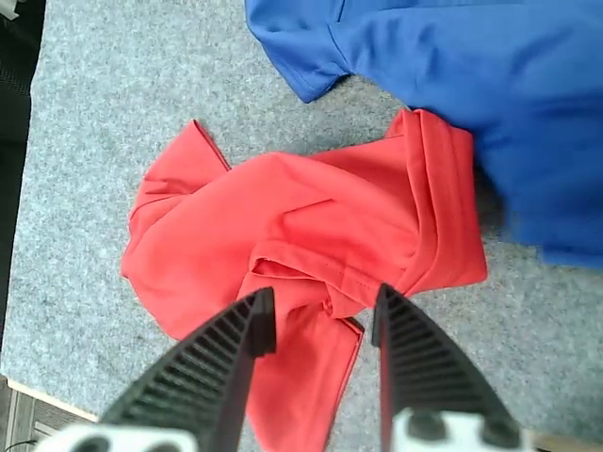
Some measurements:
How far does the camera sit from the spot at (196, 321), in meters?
0.28
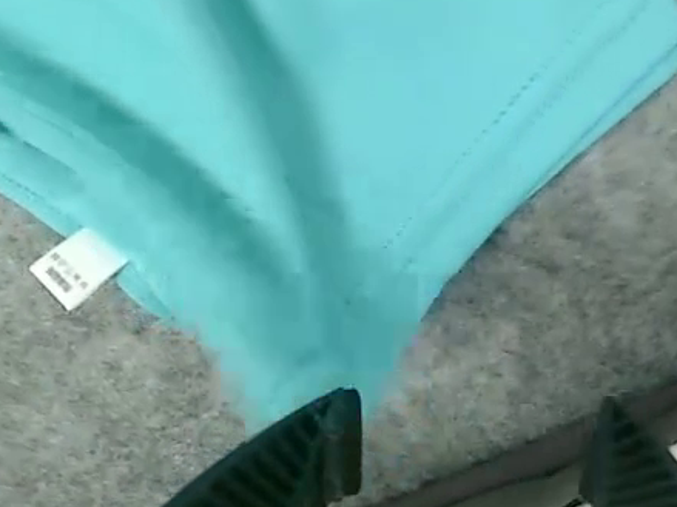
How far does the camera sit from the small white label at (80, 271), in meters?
0.19
